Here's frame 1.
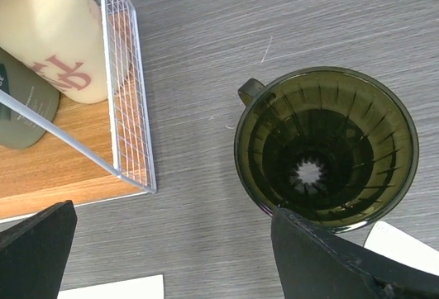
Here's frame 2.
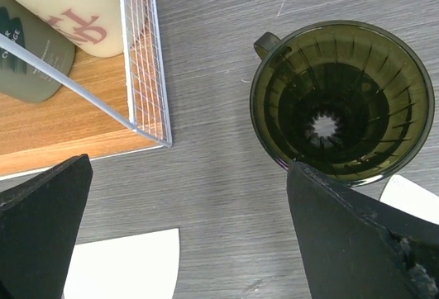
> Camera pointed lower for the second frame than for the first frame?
yes
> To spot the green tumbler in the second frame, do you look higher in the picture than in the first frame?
yes
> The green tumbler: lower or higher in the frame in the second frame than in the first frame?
higher
